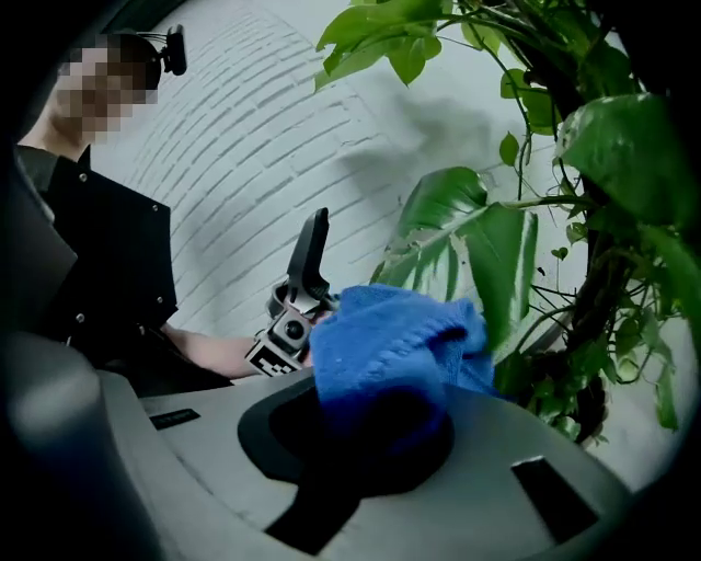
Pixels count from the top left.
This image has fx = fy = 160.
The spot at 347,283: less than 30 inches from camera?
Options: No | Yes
Yes
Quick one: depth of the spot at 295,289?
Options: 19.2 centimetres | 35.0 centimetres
19.2 centimetres
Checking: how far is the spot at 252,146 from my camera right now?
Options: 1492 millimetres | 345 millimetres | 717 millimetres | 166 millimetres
345 millimetres
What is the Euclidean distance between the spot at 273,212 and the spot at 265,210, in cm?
2.3 centimetres
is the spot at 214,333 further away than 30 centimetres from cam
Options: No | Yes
Yes
